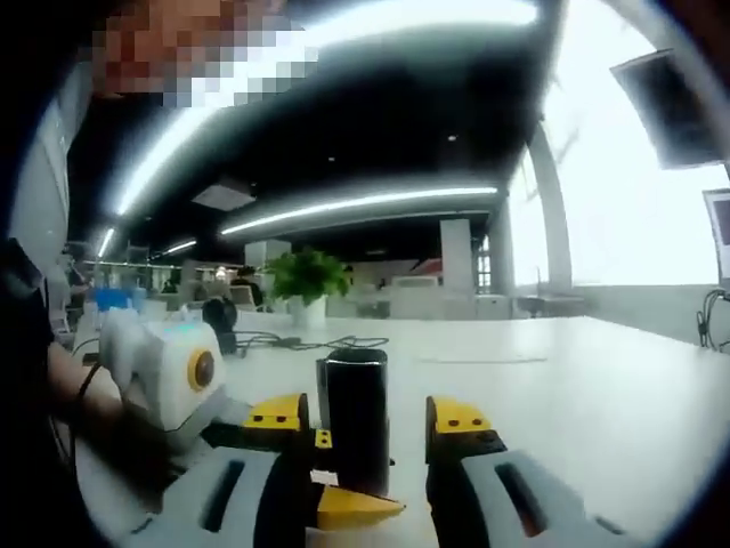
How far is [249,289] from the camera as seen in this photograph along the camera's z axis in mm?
2929

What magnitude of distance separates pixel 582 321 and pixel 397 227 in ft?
15.393

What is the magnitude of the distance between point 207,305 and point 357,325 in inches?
25.86

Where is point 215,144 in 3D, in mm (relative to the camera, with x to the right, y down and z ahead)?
(-1984, -1685, 2111)

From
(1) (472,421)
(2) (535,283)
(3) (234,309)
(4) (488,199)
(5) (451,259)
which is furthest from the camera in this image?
(5) (451,259)

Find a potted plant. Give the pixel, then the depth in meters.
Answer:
[306, 280], 0.828 meters

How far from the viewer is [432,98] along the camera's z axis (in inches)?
73.15

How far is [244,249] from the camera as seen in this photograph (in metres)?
4.689

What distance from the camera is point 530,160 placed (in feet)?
7.566

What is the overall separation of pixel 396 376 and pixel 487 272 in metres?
5.241

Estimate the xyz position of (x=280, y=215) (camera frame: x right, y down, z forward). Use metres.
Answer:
(-1.945, -1.338, 4.473)

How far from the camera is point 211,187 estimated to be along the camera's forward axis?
2828 millimetres

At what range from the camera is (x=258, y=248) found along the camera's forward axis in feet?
15.121

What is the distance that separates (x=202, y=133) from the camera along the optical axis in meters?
1.829

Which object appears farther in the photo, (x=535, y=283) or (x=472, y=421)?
(x=535, y=283)

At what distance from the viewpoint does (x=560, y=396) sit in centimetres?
23.5

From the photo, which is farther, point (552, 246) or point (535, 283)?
point (535, 283)

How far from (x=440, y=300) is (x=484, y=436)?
4.471 ft
